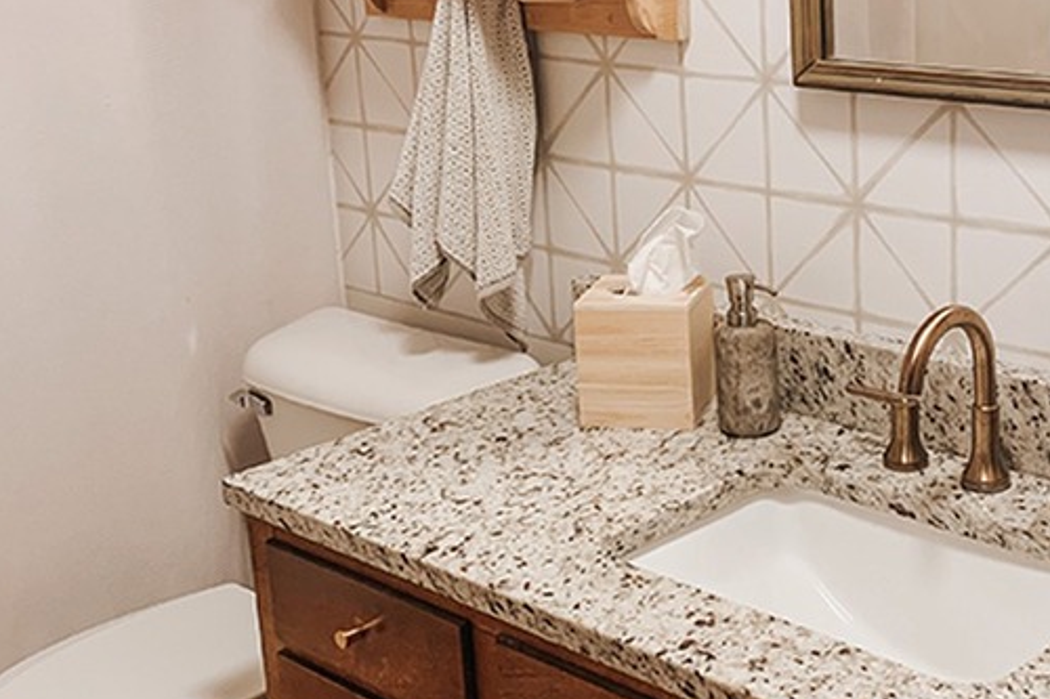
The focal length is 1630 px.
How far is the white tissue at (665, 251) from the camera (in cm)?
179.8
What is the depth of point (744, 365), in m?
1.728
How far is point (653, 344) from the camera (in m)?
1.765
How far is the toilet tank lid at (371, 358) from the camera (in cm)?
218.8
